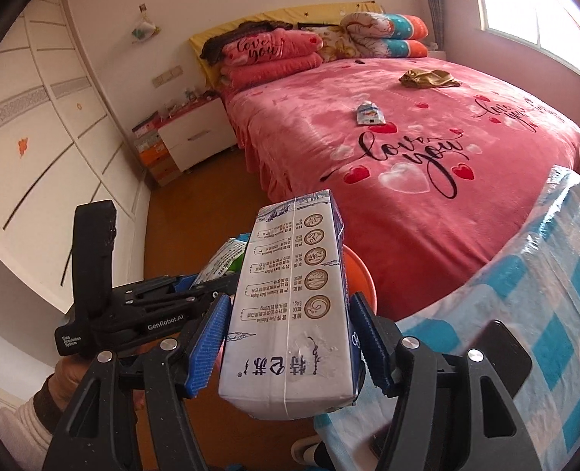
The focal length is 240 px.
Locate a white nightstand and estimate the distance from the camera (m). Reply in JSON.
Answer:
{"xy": [199, 137], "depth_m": 1.504}

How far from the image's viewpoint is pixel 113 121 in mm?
1365

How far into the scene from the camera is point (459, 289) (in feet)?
0.61

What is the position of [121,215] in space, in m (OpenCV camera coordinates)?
(-1.010, -0.123, 1.153)

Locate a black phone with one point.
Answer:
(501, 351)

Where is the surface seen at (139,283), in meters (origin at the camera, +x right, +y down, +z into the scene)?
(-0.151, 0.048, 0.199)

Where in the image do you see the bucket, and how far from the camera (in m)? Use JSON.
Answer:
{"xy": [361, 277], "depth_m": 0.283}

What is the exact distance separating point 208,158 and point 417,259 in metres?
1.73

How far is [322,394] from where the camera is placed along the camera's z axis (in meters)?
0.07

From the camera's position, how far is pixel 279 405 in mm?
71

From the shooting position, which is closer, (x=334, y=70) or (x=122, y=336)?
(x=122, y=336)

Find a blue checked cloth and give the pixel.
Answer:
(551, 301)

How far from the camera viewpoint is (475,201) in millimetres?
322

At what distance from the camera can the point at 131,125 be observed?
59.60 inches

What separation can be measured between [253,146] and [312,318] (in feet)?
3.30

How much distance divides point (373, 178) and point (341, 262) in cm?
34.6

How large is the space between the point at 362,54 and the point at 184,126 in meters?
1.44

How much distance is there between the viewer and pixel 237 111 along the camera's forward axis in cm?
115.2

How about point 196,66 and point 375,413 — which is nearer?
point 375,413

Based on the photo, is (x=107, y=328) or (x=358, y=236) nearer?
(x=107, y=328)

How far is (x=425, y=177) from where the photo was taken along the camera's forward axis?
38.4 cm
